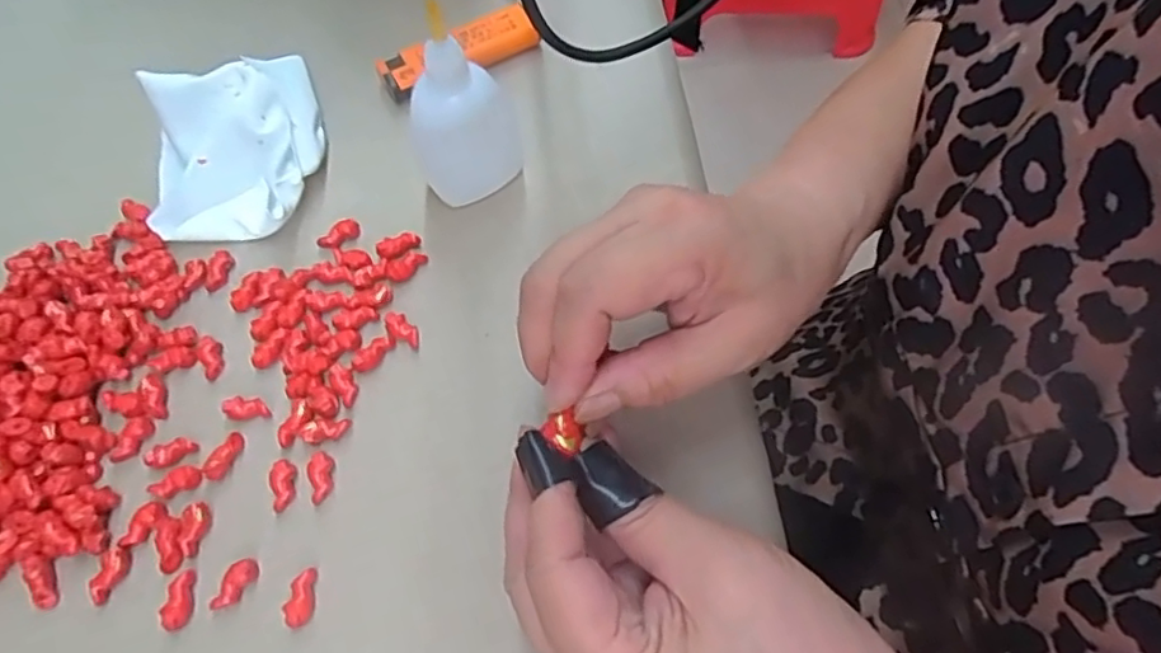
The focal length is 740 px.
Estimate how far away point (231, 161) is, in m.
0.32
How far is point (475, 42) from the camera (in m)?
0.36
